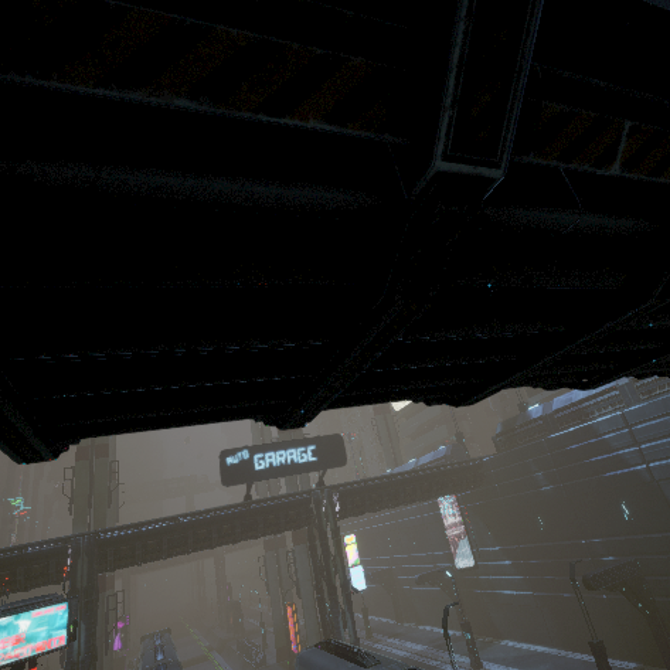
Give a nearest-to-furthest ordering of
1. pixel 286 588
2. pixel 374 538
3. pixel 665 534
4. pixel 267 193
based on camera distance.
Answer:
pixel 267 193, pixel 665 534, pixel 286 588, pixel 374 538

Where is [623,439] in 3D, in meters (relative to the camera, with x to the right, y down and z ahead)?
(15.61, 5.58, 24.28)

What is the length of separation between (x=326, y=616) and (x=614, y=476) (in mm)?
18913

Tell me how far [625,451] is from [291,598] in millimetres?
35027

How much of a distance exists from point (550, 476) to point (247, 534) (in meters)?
19.2

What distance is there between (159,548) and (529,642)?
25563mm

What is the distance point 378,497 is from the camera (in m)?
31.5

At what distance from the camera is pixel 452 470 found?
33874 millimetres

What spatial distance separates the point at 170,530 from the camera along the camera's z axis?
26.7 metres

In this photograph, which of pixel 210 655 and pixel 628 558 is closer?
pixel 628 558

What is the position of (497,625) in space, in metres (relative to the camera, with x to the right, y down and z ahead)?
(12.23, 21.47, 34.93)

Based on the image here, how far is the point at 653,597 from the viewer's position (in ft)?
77.4

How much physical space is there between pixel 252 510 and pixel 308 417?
1101 inches

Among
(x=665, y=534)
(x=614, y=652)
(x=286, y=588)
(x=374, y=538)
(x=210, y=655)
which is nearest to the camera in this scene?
(x=665, y=534)

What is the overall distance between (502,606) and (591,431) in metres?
16.7

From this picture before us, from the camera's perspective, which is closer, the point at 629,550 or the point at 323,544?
the point at 629,550

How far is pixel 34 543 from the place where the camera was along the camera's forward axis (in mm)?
23849

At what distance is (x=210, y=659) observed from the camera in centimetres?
5892

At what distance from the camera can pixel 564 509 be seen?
28.5m

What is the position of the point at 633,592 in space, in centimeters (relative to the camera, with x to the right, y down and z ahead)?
(1516, 1293, 2331)

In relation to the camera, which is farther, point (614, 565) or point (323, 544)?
point (323, 544)

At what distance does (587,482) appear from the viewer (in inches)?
1048

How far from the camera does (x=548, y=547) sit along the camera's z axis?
2962 centimetres
